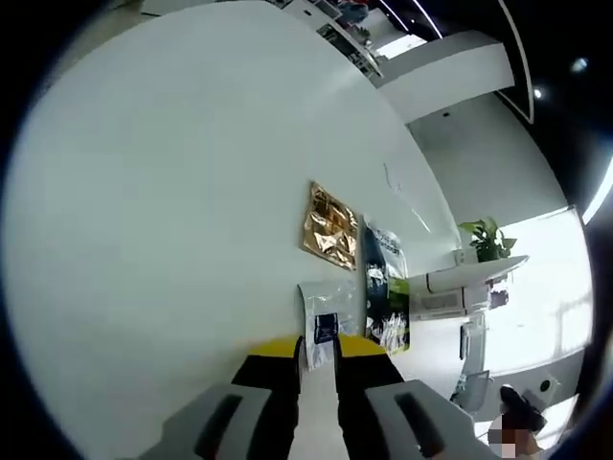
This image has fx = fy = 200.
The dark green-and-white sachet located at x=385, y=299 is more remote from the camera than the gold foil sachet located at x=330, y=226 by 0.030 m.
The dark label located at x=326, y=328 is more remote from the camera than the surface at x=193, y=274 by 0.051 m.
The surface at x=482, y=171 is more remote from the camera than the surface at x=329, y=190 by 1.652 m.
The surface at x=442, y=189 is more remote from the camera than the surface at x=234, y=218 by 2.124 m.
